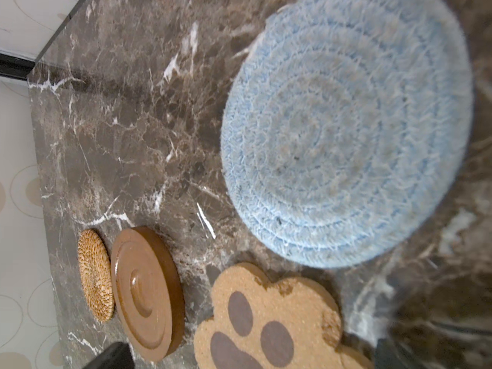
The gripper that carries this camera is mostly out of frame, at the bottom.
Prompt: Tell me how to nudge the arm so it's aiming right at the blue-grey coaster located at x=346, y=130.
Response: 38 mm right; 69 mm up

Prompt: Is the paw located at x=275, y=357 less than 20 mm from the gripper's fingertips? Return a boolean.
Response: false

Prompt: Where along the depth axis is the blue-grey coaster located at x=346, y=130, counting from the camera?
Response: about 98 mm

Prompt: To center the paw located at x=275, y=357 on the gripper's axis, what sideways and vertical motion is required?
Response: 13 mm right; 36 mm down

